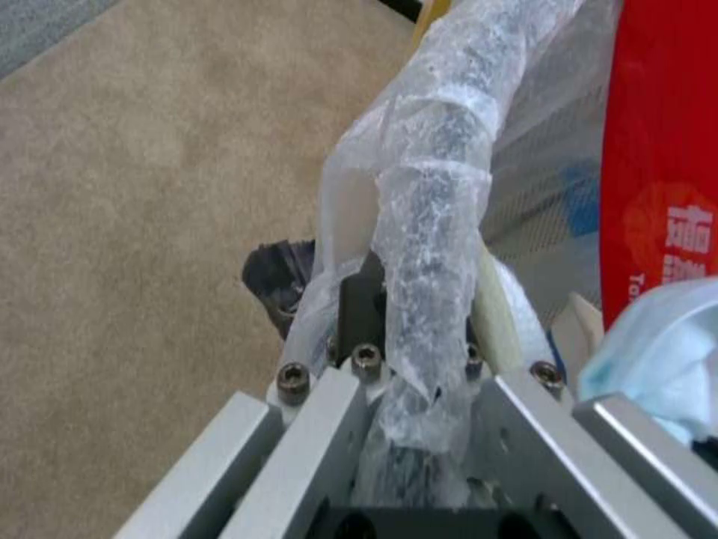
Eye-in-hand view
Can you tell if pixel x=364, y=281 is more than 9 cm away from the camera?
Yes
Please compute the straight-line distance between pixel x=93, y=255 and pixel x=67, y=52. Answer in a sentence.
distance from pixel x=93, y=255 to pixel x=67, y=52 is roughly 32.2 cm
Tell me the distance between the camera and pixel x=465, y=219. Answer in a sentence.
Looking through the camera, pixel x=465, y=219 is about 10.6 cm away.
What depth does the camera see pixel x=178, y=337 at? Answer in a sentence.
The z-distance from the camera to pixel x=178, y=337 is 44.2 cm.
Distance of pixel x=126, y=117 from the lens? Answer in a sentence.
Pixel x=126, y=117 sits 57.2 cm from the camera.
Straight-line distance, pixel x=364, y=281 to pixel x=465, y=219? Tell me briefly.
Straight-line distance, pixel x=364, y=281 to pixel x=465, y=219: 3.9 cm.
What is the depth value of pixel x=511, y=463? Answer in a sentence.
Along the camera's viewing axis, pixel x=511, y=463 is 8.5 cm out.
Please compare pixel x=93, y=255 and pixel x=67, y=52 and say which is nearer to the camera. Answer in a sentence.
Comparing pixel x=93, y=255 with pixel x=67, y=52, the nearer to the camera is pixel x=93, y=255.
